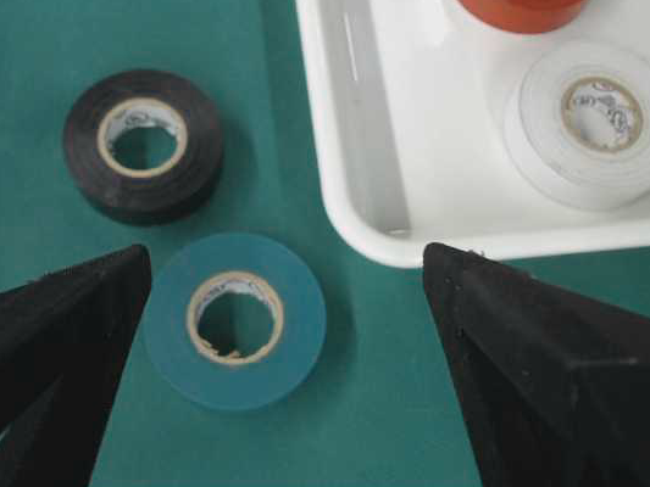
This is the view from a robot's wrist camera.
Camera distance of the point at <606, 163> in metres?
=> 0.339
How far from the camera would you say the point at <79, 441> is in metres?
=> 0.121
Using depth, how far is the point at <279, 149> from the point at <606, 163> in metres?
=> 0.140
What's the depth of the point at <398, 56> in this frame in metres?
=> 0.370
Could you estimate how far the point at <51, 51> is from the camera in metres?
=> 0.354
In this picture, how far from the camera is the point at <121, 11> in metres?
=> 0.365
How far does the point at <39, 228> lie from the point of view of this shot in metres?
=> 0.325
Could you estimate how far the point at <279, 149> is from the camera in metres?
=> 0.348
